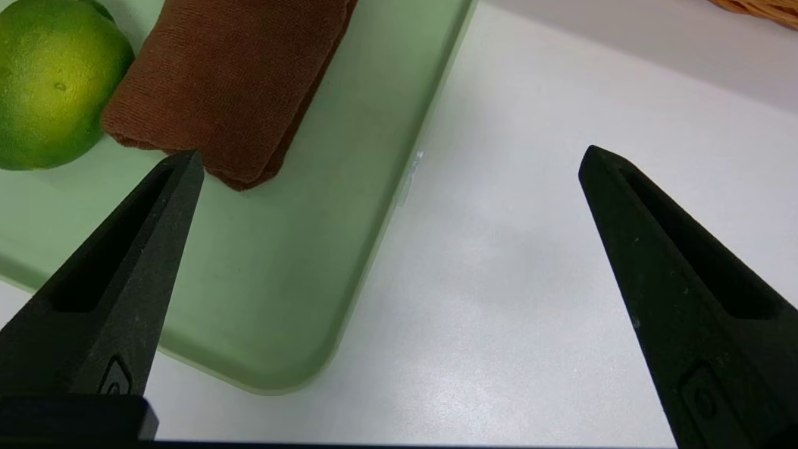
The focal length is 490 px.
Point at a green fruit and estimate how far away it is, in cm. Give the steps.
Location: (51, 56)
Edges: (5, 168), (74, 0)
Size in pixels = √((74 - 5)² + (168 - 0)²) = 182 px
Actual size ≈ 8.1 cm
Distance = focal length · actual size / size in pixels = 490 · 8.1 / 182 = 21.8 cm
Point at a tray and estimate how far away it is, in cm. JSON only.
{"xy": [284, 236], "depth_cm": 25.2}
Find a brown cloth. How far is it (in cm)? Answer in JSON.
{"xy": [213, 95], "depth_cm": 20.2}
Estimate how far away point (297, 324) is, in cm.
24.9
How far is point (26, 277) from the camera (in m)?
0.256
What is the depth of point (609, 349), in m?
0.242
